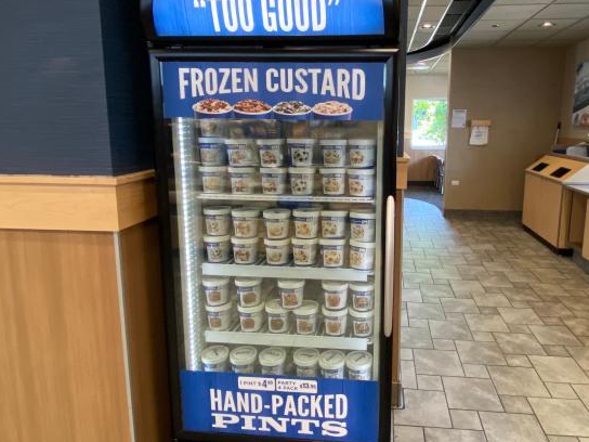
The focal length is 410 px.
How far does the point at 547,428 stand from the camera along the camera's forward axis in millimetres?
2067

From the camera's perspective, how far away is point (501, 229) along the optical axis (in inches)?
236

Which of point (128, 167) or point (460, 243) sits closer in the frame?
point (128, 167)

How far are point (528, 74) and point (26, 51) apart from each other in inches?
270

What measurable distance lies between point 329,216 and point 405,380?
152cm

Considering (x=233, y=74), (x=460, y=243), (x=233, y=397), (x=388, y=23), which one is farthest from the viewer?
(x=460, y=243)

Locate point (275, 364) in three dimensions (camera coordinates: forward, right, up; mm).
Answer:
(1653, -55, -543)

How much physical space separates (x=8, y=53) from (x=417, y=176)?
9758mm

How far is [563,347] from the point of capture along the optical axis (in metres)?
2.76

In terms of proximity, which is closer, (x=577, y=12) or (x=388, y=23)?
(x=388, y=23)

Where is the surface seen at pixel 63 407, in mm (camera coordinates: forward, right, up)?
(1599, -762, -627)

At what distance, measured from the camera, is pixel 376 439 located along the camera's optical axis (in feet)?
4.88

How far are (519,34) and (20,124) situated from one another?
5.89 meters

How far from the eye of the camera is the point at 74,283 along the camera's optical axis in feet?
4.83

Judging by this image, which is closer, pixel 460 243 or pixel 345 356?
pixel 345 356

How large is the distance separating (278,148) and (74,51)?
2.24 ft

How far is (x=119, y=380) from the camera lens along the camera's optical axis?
1520 millimetres

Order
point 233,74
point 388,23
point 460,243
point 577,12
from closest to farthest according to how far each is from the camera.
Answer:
point 388,23 → point 233,74 → point 577,12 → point 460,243

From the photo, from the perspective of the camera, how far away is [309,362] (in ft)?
5.37

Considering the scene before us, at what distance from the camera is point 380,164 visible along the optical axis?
137cm

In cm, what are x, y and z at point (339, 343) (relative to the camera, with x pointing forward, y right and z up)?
(155, 18, -45)

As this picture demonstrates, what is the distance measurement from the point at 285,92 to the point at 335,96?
0.16 m

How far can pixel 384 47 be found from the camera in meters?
1.18
